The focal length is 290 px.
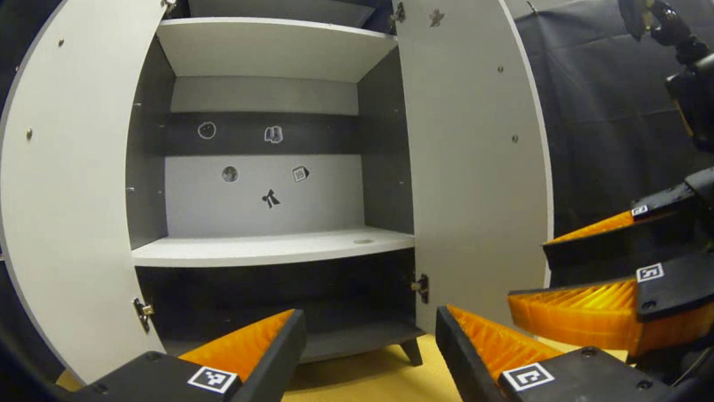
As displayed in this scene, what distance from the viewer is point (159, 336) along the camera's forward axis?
349mm

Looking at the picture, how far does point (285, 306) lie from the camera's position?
62.6cm

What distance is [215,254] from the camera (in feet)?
1.24

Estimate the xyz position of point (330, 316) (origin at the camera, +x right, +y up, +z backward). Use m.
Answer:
(-0.059, -0.289, -0.572)

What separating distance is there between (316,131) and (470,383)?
2.227 feet

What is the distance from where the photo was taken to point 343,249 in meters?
0.42

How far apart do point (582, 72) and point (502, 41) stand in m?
0.87

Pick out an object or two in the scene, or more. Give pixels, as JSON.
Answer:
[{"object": "grey cabinet", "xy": [272, 246]}]

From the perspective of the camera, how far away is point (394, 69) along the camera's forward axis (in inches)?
20.55

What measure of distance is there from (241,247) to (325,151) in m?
0.36

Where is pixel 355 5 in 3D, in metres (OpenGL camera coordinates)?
(-0.010, 0.543, -0.540)

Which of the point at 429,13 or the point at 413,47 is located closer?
the point at 429,13

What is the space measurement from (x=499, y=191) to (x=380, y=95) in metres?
0.39

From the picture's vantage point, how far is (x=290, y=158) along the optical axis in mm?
663

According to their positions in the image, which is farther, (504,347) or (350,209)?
(350,209)

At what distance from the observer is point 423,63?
41.4 centimetres

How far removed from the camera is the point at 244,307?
1.994 feet

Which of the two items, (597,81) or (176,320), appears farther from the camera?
(597,81)
